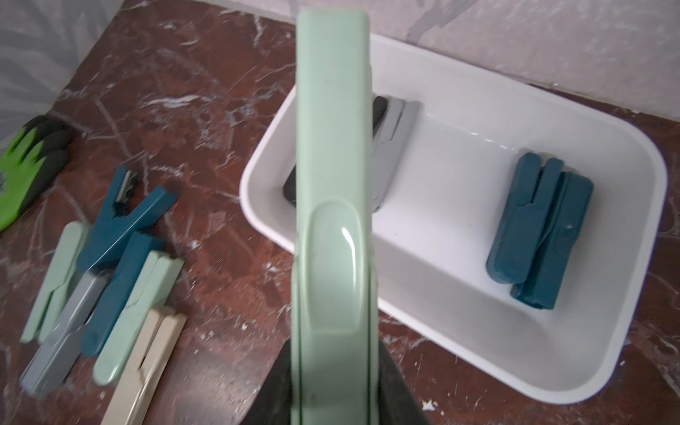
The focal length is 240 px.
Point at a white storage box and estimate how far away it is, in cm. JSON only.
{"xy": [487, 118], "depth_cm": 28.2}
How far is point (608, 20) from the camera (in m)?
0.258
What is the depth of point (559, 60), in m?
0.306
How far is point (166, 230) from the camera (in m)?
0.330
